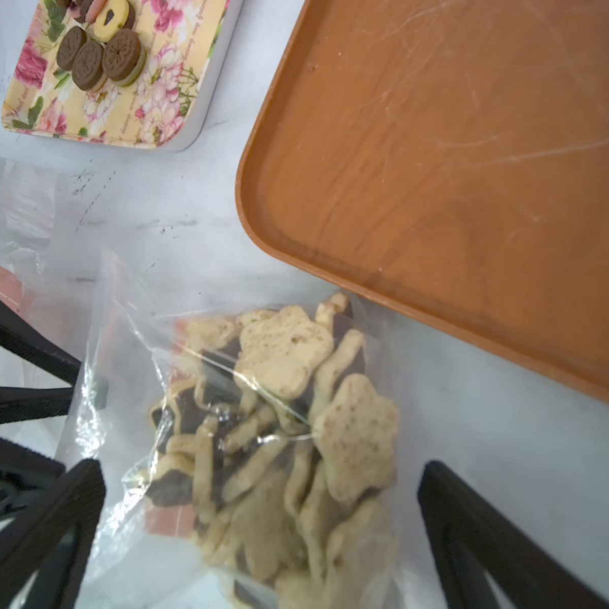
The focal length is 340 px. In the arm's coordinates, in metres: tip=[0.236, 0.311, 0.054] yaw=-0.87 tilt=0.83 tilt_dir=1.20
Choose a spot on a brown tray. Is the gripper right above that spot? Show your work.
Brown tray: at (501, 163)
Going straight down, the gripper lands at: (263, 486)
Gap right in the image ≈ 0.072 m
Gap up in the image ≈ 0.093 m
Image right, in the arm's axes = (cos(yaw), sin(yaw)) = (cos(-0.87), sin(-0.87)) = (0.645, -0.764)
Image up, in the arm's axes = (-sin(yaw), cos(yaw)) = (0.764, 0.645)
Move = gap right · image right + gap up · image up = 0.072 · (0.645, -0.764) + 0.093 · (0.764, 0.645) = (0.117, 0.005) m
New position = tip + move = (0.236, 0.311) + (0.117, 0.005) = (0.353, 0.316) m
Distance to move = √(0.117² + 0.005²) = 0.117 m
Lined up (within 0.02 m)? 0.117 ≥ 0.02, so no
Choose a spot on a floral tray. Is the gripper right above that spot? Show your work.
Floral tray: at (138, 115)
Going straight down, the gripper lands at: (263, 486)
Gap right in the image ≈ -0.104 m
Gap up in the image ≈ 0.176 m
Image right, in the arm's axes = (cos(yaw), sin(yaw)) = (cos(-0.87), sin(-0.87)) = (0.645, -0.764)
Image up, in the arm's axes = (-sin(yaw), cos(yaw)) = (0.764, 0.645)
Move = gap right · image right + gap up · image up = -0.104 · (0.645, -0.764) + 0.176 · (0.764, 0.645) = (0.067, 0.193) m
New position = tip + move = (0.236, 0.311) + (0.067, 0.193) = (0.303, 0.504) m
Distance to move = √(0.067² + 0.193²) = 0.204 m
Lined up (within 0.02 m)? 0.204 ≥ 0.02, so no
